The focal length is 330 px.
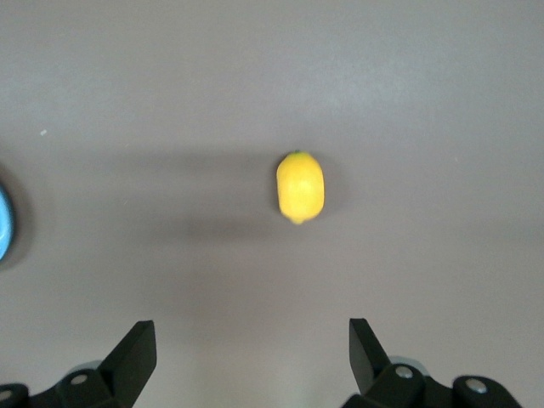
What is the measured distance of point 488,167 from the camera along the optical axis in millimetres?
427

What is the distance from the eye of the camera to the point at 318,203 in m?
0.402

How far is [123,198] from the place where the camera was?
47.0 centimetres

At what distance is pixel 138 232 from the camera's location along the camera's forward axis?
0.483 meters

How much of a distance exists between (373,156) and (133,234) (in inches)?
14.15

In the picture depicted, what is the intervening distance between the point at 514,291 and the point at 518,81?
0.289 meters

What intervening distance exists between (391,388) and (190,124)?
1.321 feet

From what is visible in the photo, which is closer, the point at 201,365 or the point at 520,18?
the point at 520,18

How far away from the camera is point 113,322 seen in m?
0.528

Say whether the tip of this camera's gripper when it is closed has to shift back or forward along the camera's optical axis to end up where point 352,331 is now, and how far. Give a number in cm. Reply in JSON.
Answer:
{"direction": "back", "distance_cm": 2.2}

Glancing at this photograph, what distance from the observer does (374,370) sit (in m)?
0.114

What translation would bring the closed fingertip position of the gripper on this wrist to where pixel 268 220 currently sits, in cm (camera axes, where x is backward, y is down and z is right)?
(-30.2, -3.8, 0.2)

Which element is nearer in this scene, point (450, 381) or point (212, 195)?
point (212, 195)

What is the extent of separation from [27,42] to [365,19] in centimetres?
42.9

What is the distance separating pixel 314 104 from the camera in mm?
420

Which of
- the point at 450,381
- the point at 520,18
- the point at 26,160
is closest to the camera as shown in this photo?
the point at 520,18

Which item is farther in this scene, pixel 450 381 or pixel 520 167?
pixel 450 381

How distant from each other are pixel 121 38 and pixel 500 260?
591 millimetres

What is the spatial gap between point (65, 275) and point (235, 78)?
400 millimetres

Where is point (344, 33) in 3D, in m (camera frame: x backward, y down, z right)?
(-0.395, -0.208, 0.085)

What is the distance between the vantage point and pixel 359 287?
0.484 meters

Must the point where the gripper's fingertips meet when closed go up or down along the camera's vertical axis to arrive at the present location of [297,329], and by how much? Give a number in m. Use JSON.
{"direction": "down", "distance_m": 0.133}

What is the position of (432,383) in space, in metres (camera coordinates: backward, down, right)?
(-0.105, 0.057, 0.051)

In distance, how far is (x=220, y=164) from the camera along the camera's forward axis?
1.471 ft

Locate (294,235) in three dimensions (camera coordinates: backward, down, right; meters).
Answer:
(-0.469, 0.042, 0.029)

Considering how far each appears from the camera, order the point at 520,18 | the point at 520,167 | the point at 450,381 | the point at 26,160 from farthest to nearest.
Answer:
1. the point at 450,381
2. the point at 26,160
3. the point at 520,167
4. the point at 520,18

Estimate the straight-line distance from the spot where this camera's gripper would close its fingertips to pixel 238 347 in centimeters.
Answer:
40.2
